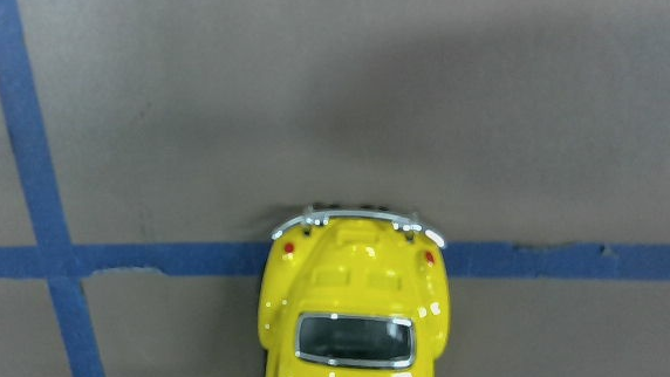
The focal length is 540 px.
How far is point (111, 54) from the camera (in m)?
0.13
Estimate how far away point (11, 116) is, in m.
0.14
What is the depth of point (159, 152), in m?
0.14
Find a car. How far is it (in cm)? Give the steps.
Pixel: (354, 376)
Edge pixels: (265, 373), (434, 375)
Size in the image = sqrt((434 - 265)^2 + (375 - 373)^2) = 169 px
Real size: about 4.2 cm
Distance = focal length * real size / size in the image = 540 * 4.2 / 169 = 13.4 cm
